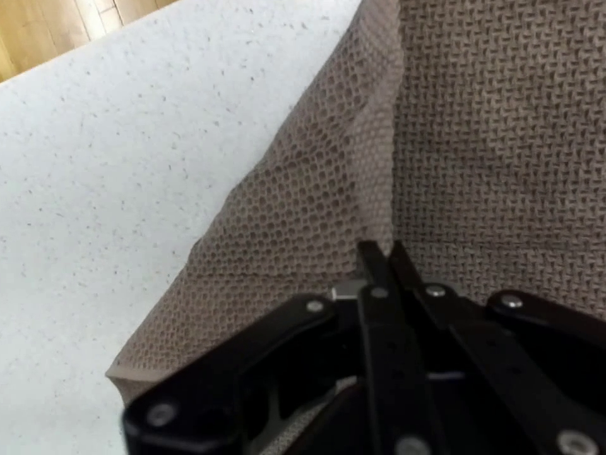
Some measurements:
The towel at pixel (x=546, y=138) sits 20 cm from the camera.
The distance from the towel at pixel (x=546, y=138) to the spot at pixel (x=298, y=186) is 11 cm.
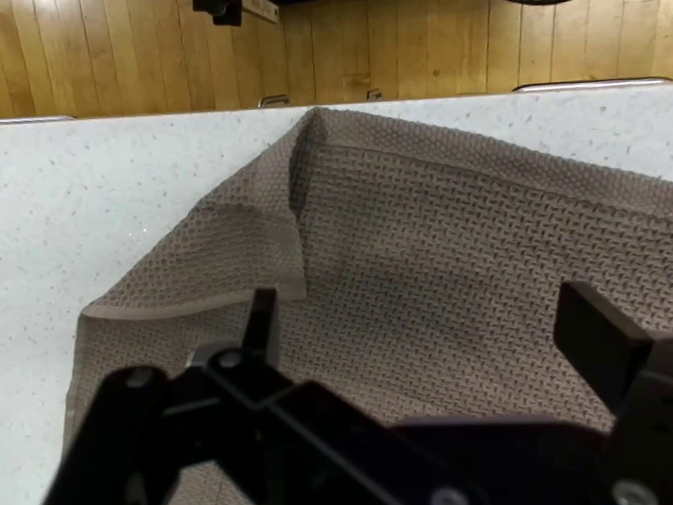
The towel at pixel (x=430, y=231) sits 27 cm from the camera.
The distance from the towel at pixel (x=430, y=231) to the spot at pixel (x=581, y=147) is 8 cm.
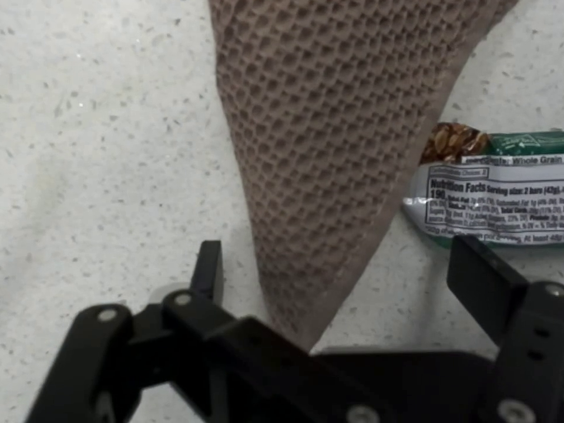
The towel at pixel (x=334, y=147) sits 14 cm from the camera.
The distance from the towel at pixel (x=334, y=147) to the spot at pixel (x=427, y=328) is 11 cm.
